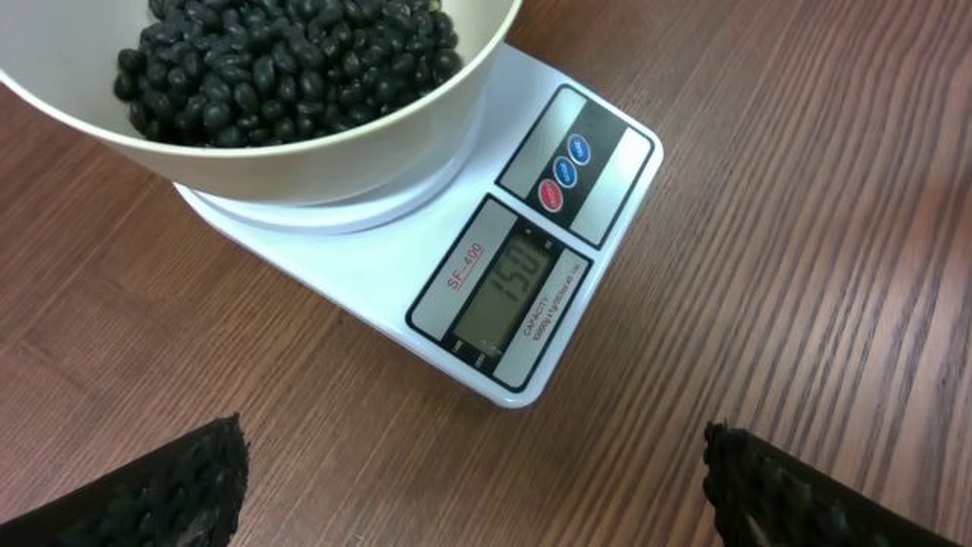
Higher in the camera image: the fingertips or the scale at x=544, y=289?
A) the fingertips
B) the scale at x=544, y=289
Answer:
B
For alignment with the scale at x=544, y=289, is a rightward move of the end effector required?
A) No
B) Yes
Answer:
B
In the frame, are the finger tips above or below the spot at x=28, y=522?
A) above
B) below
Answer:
A
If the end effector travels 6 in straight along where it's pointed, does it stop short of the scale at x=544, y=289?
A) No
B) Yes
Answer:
A
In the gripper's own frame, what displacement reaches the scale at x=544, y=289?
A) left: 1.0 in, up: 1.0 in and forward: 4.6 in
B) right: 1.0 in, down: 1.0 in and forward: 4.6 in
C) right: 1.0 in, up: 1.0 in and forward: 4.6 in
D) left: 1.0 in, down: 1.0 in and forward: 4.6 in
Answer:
B
